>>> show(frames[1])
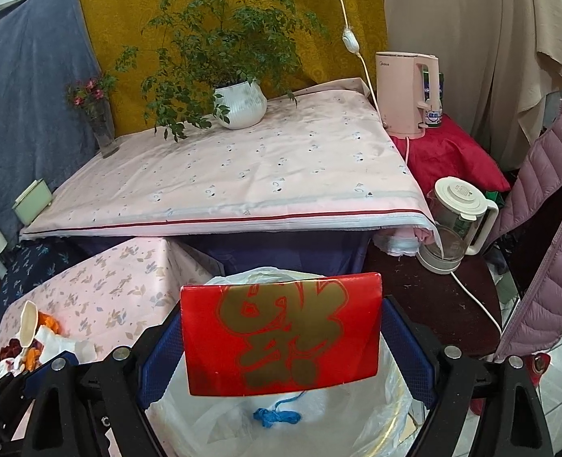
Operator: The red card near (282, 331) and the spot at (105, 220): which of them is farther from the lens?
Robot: spot at (105, 220)
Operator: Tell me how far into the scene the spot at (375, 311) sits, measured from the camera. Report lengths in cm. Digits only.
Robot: 10.5
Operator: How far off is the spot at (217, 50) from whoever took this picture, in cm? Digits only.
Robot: 53.1
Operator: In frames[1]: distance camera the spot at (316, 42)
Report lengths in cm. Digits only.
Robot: 66.8
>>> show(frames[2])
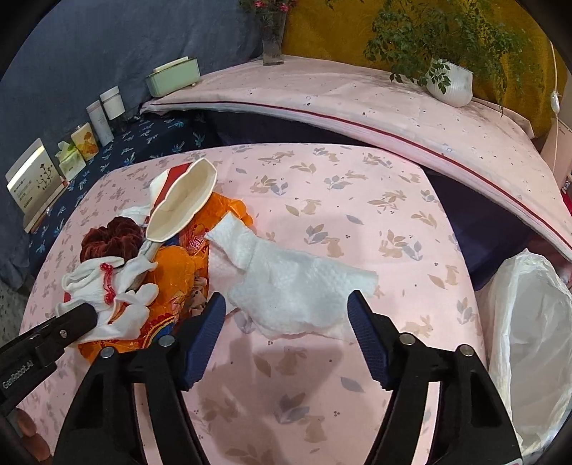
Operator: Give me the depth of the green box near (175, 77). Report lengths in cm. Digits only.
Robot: 55.3
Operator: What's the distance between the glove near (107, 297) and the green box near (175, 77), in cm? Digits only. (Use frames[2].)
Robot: 80.5
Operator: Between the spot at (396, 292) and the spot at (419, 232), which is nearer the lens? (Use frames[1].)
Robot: spot at (419, 232)
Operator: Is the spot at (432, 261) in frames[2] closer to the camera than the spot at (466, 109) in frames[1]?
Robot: Yes
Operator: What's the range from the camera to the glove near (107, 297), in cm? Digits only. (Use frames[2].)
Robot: 11.7
